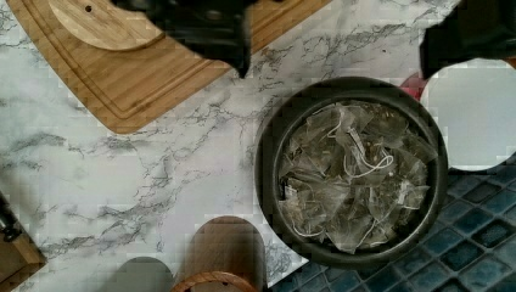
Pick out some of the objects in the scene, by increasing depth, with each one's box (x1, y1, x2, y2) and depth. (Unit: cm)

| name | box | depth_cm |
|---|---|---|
| tea bag | [346, 106, 374, 133] | 28.8 |
| tea bag | [314, 181, 352, 219] | 29.1 |
| tea bag | [307, 106, 342, 142] | 29.1 |
| tea bag | [403, 134, 438, 165] | 29.4 |
| tea bag | [279, 198, 326, 237] | 29.6 |
| tea bag | [392, 148, 426, 185] | 29.8 |
| tea bag | [364, 105, 409, 137] | 29.8 |
| tea bag | [303, 137, 337, 174] | 30.0 |
| dark round bowl | [256, 77, 448, 269] | 30.1 |
| tea bag | [368, 179, 399, 221] | 30.4 |
| tea bag | [326, 204, 374, 254] | 30.8 |
| tea bag | [403, 186, 430, 209] | 31.0 |
| tea bag | [359, 221, 389, 249] | 31.0 |
| brown wooden container | [172, 217, 267, 292] | 33.9 |
| white round lid | [421, 60, 516, 170] | 35.8 |
| round wooden lid | [49, 0, 164, 51] | 37.8 |
| red object | [400, 73, 427, 101] | 39.2 |
| wooden cutting board | [7, 0, 331, 134] | 41.0 |

